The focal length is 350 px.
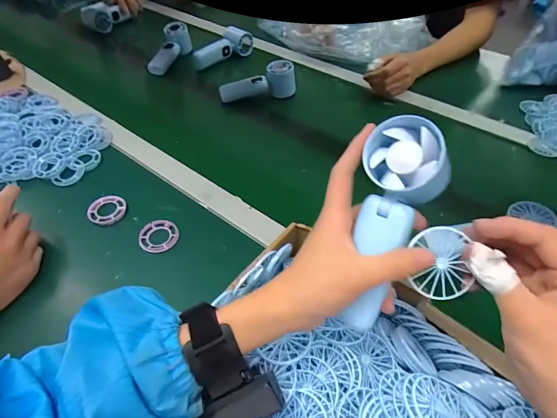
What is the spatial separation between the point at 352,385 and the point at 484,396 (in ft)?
0.387

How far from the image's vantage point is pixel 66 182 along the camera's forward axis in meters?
0.574

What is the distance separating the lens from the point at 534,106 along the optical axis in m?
0.686

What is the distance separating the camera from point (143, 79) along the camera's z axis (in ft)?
3.775

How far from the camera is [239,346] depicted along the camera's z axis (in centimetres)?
24.9

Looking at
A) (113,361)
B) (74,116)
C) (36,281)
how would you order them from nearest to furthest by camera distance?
(113,361)
(36,281)
(74,116)

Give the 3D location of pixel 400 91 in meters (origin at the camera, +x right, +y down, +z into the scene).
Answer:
(0.248, -0.238, 0.716)

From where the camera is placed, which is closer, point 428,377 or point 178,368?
point 178,368

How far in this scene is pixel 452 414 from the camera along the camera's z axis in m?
0.285

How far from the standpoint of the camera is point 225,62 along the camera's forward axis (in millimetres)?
868

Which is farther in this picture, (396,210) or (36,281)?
(36,281)

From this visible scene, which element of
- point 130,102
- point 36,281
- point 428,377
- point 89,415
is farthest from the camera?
point 130,102

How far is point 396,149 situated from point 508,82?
667 millimetres

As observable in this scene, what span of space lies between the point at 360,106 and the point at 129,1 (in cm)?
72.2

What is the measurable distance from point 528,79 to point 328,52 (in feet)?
1.380

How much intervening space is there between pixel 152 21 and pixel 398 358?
1154mm

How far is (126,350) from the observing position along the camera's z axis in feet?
0.757

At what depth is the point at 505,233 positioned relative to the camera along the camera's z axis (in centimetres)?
22.7

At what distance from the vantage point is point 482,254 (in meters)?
0.234

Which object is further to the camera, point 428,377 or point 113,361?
point 428,377

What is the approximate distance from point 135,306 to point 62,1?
4.362ft

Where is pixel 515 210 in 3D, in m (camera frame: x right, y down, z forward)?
(0.308, 0.001, 0.459)

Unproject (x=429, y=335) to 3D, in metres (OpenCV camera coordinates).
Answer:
(0.146, 0.122, 0.341)
